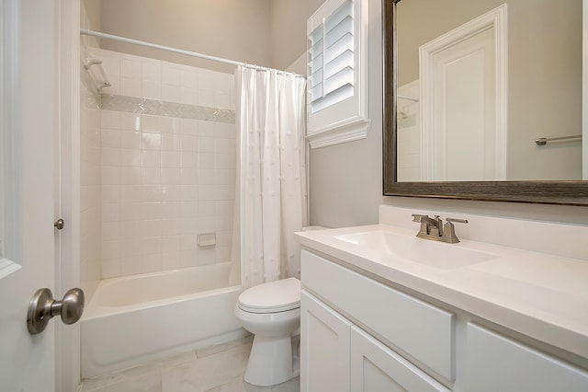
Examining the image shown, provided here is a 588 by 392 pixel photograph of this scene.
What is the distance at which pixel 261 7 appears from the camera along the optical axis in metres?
2.60

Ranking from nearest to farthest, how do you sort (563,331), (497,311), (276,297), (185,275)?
(563,331), (497,311), (276,297), (185,275)

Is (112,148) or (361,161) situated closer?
(361,161)

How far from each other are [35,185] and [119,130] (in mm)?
1915

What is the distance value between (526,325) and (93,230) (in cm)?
221

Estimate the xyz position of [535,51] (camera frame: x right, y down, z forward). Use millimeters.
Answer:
(745, -444, 766)

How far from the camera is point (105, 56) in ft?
6.44

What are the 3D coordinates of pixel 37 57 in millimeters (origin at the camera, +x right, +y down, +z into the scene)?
(-444, -239, 429)

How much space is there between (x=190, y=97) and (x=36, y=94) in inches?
80.2

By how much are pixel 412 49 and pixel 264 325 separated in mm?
1536

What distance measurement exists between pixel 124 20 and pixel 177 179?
137cm

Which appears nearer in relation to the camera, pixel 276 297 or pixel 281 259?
pixel 276 297

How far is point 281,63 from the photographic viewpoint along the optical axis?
238cm

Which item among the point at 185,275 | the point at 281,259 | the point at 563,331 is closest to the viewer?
the point at 563,331

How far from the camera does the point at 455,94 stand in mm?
998

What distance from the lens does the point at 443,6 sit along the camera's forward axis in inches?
40.6

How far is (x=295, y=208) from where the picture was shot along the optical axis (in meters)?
1.84

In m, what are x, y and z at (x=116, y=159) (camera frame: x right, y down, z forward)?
(-1.43, -0.29, 2.00)

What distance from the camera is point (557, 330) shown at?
0.37 m

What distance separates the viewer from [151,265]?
2.13 metres

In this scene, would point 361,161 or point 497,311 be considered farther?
point 361,161

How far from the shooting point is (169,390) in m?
1.32

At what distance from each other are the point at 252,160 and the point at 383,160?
88cm
